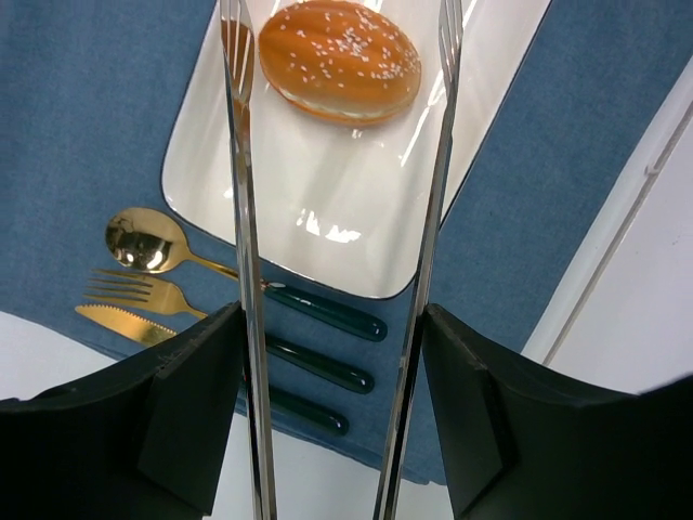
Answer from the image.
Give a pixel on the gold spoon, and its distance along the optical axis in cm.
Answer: [141, 239], 26 cm
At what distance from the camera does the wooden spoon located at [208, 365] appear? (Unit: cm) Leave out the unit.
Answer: no wooden spoon visible
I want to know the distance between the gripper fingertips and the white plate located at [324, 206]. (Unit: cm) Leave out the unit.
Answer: 10
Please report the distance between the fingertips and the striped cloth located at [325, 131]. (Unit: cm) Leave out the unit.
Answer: not in frame
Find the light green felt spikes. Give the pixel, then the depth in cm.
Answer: light green felt spikes not found
